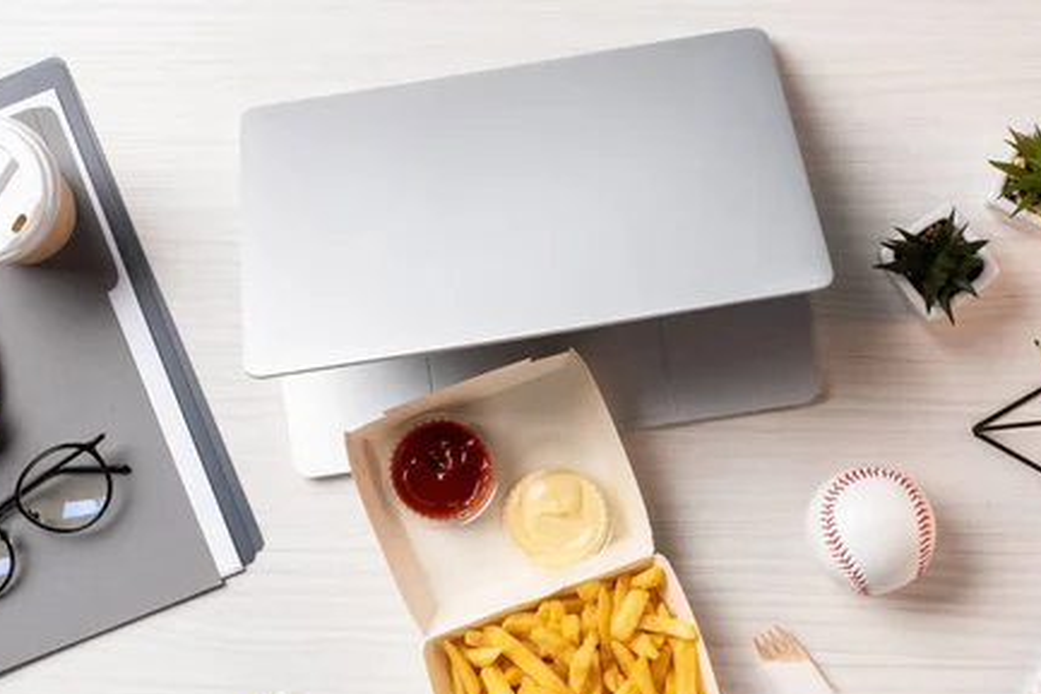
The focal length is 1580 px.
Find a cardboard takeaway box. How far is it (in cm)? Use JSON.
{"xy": [496, 567], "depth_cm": 90.0}
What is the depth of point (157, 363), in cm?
90.5
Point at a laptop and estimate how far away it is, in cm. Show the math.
Location: (534, 236)
Opposite edges: (246, 265), (813, 212)
Span in the image = √((813 - 246)² + (265 - 212)²) = 569 px
True span ≈ 29.1 cm
Distance = focal length × true span / span in the image = 1580 × 29.1 / 569 = 80.8 cm
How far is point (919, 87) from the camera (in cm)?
91.1
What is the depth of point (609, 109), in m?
0.812
